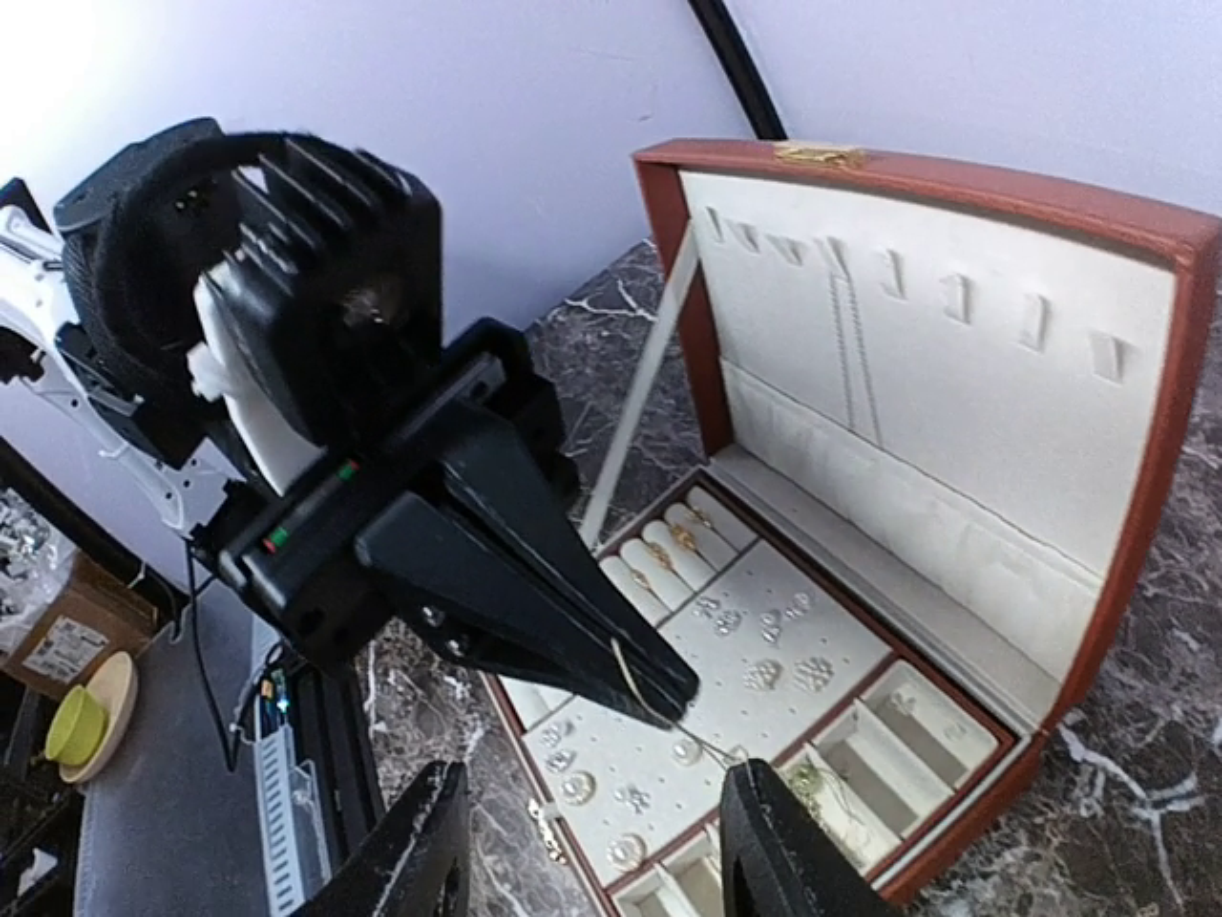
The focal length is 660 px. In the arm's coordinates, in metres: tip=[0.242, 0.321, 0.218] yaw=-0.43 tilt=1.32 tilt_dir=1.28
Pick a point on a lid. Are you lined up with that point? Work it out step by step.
Lid: pixel (957, 348)
Spot straight below the gripper: (832, 912)
Error right in the picture ≈ 0.102 m
Error up in the picture ≈ 0.121 m
Picture right, in the arm's axes = (cos(yaw), sin(yaw)) = (cos(-0.43), sin(-0.43)) = (0.909, -0.417)
Picture up, in the arm's axes = (-sin(yaw), cos(yaw)) = (0.417, 0.909)
Move = error right × picture right + error up × picture up = 0.102 × (0.909, -0.417) + 0.121 × (0.417, 0.909) = (0.143, 0.067) m
New position = tip + move = (0.242, 0.321) + (0.143, 0.067) = (0.385, 0.388) m
Length of the move = √(0.143² + 0.067²) = 0.158 m
Lined up (within 0.02 m)? 0.158 ≥ 0.02, so no
